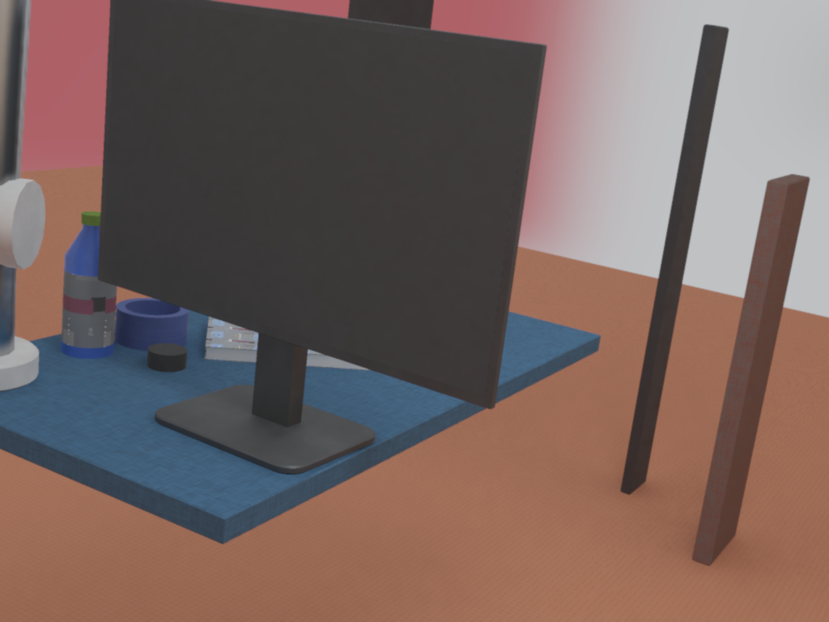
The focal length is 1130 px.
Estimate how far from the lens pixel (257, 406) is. approx. 4.3 ft
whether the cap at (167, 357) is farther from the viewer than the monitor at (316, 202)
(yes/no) yes
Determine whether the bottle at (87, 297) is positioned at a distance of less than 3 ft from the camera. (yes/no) no
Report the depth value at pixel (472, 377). approx. 3.7 ft
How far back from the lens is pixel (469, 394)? approx. 3.8 ft
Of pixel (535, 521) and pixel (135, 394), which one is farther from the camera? pixel (535, 521)
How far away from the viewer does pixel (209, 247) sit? approx. 4.3 ft
